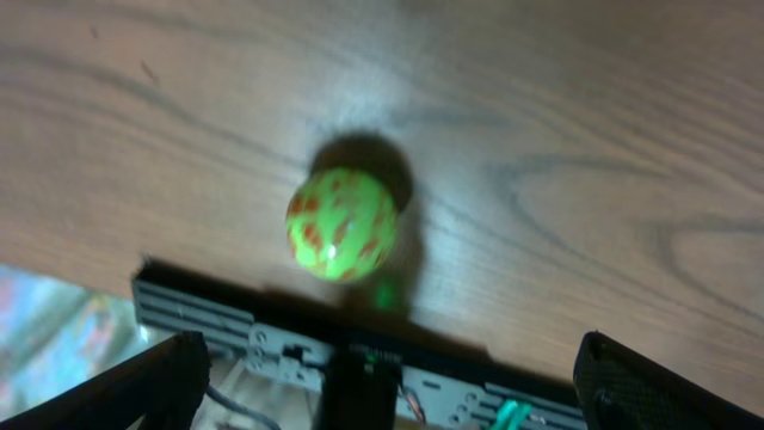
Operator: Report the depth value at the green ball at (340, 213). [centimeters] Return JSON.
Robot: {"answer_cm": 20.3}
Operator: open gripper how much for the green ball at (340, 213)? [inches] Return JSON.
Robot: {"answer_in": 2.4}
